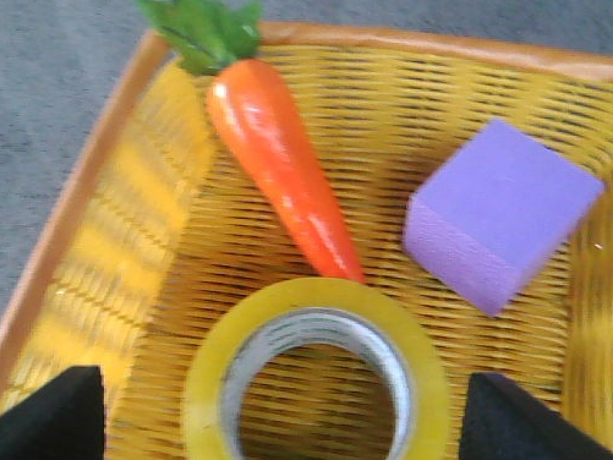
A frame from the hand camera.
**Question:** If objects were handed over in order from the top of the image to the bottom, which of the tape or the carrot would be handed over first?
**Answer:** the carrot

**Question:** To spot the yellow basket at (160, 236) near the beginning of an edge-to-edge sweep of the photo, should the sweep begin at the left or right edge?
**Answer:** left

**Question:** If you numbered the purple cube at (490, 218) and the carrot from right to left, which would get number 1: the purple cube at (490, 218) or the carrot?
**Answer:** the purple cube

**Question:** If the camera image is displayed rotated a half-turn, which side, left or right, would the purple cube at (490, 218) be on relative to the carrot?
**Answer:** left

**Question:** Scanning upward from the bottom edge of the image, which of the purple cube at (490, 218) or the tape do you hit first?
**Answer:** the tape

